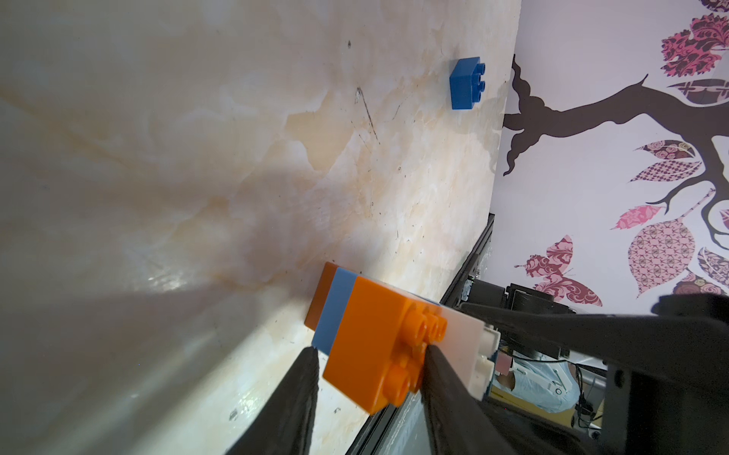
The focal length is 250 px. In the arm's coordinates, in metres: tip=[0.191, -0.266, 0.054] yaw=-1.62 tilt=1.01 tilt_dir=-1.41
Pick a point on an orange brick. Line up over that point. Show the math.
Orange brick: pixel (367, 347)
Going straight down, the gripper lands at: (293, 322)
Offset right in the picture: about -0.014 m (measured in the arm's xy plane; from this camera angle, the point appears right of the landing spot)
Offset up in the picture: about 0.021 m (measured in the arm's xy plane; from this camera angle, the point appears below the landing spot)
Picture right, in the arm's axes = (cos(yaw), sin(yaw)) = (cos(-1.62), sin(-1.62)) = (-0.049, -0.999)
Picture up, in the arm's axes = (-sin(yaw), cos(yaw)) = (0.999, -0.049)
Move = offset right * picture right + offset up * picture up = -0.014 * (-0.049, -0.999) + 0.021 * (0.999, -0.049) = (0.022, 0.013) m
Goal = tip + move = (0.191, -0.266) + (0.022, 0.013) = (0.213, -0.253) m
Length of the move = sqrt(0.022^2 + 0.013^2) = 0.026 m
Already lined up (within 0.02 m)? 0.026 >= 0.02, so no
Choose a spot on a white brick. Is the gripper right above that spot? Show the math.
White brick: pixel (469, 347)
Going straight down, the gripper lands at: (293, 322)
Offset right in the picture: about 0.028 m
Offset up in the picture: about -0.001 m
Picture right, in the arm's axes = (cos(yaw), sin(yaw)) = (cos(-1.62), sin(-1.62)) = (-0.049, -0.999)
Picture up, in the arm's axes = (-sin(yaw), cos(yaw)) = (0.999, -0.049)
Move = offset right * picture right + offset up * picture up = 0.028 * (-0.049, -0.999) + (-0.001) * (0.999, -0.049) = (-0.002, -0.028) m
Goal = tip + move = (0.191, -0.266) + (-0.002, -0.028) = (0.189, -0.294) m
Length of the move = sqrt((-0.002)^2 + (-0.028)^2) = 0.028 m
Lined up (within 0.02 m)? 0.028 >= 0.02, so no
